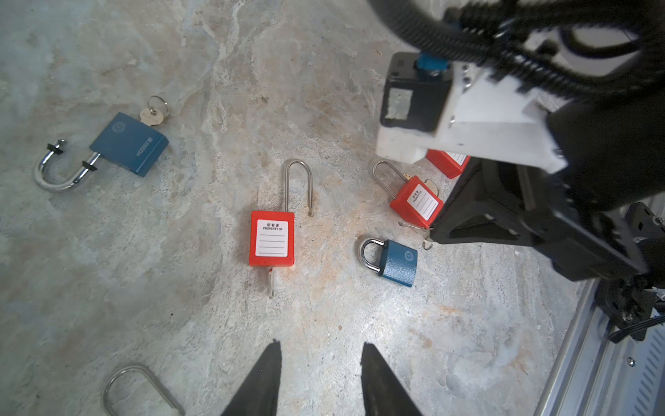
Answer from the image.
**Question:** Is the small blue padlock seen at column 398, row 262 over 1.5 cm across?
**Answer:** Yes

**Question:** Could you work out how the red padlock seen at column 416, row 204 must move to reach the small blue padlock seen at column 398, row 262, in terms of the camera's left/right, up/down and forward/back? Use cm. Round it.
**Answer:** left 2; down 6; back 1

